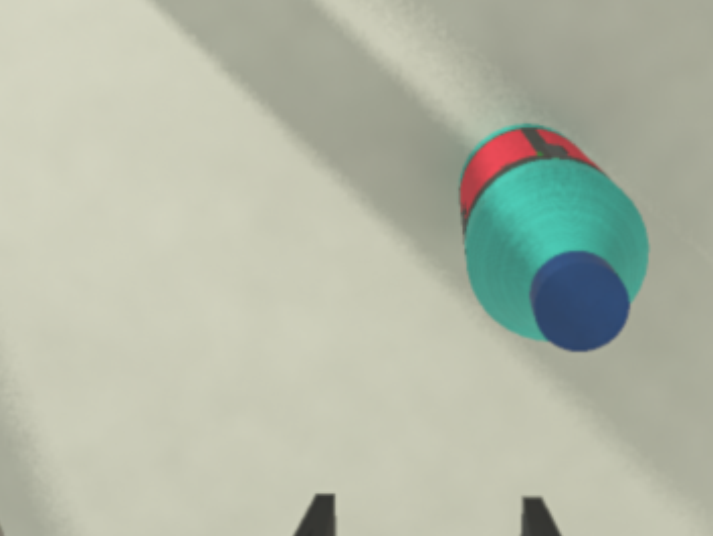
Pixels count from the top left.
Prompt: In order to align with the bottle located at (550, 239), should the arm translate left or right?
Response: right

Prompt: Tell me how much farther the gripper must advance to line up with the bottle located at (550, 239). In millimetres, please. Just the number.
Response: 121

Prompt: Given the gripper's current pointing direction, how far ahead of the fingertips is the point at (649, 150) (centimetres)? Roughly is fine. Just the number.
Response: 27

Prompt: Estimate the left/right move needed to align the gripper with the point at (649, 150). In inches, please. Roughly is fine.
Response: 4 right

